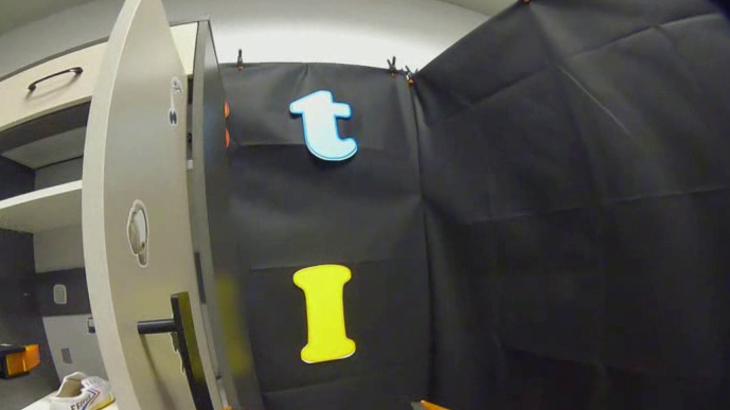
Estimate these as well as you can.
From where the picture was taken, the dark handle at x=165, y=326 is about 172 mm away.
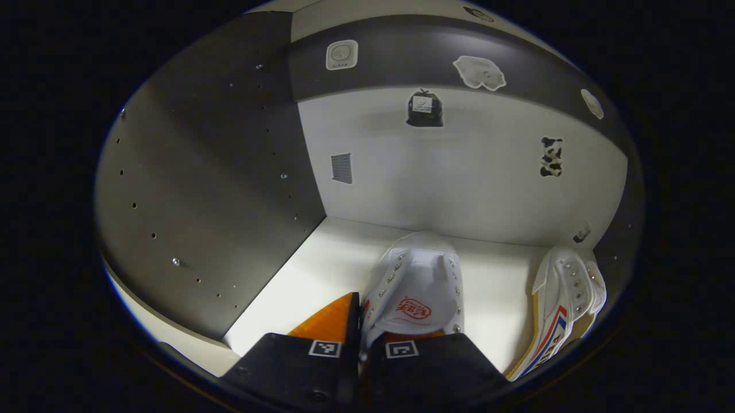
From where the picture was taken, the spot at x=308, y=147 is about 213 mm away.
